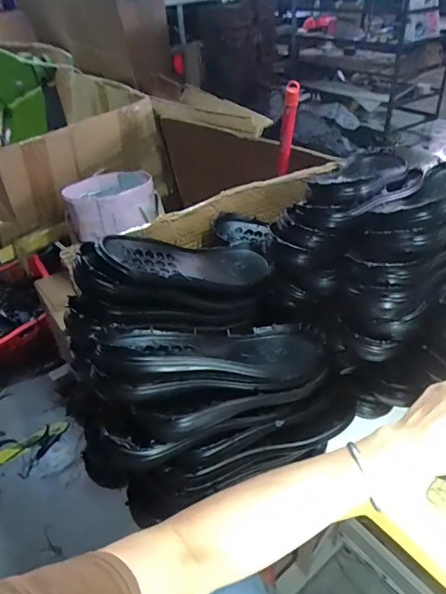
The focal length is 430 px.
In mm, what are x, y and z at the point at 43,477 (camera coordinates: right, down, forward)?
(-673, 678, 1617)

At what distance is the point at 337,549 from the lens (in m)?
1.172

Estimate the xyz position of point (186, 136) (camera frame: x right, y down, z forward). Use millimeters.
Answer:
(-106, -466, 1247)

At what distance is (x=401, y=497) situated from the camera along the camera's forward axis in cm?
53.2

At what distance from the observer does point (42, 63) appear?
1.452m

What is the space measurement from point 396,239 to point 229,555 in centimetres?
35.4

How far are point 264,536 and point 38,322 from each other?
199.5 cm

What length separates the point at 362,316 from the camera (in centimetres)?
46.1

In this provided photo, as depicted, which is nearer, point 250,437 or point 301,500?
point 301,500

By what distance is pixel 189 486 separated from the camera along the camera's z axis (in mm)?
471

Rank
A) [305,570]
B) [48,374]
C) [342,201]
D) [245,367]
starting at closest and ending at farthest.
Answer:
1. [245,367]
2. [342,201]
3. [305,570]
4. [48,374]

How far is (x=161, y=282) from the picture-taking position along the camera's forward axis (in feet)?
1.649

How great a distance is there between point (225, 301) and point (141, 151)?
857 mm

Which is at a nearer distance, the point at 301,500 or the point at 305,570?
the point at 301,500

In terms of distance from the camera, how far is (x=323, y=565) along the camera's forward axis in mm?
1164

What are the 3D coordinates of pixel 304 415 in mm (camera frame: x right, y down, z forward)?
(98, 143, 521)

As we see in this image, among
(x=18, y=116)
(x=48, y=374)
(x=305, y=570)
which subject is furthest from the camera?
(x=48, y=374)

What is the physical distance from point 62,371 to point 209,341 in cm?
168.3

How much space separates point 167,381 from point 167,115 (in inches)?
38.95

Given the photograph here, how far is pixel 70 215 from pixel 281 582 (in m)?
1.080

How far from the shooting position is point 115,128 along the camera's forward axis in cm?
114.1

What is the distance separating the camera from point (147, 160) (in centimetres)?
131.2

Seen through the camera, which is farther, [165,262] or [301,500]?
[165,262]
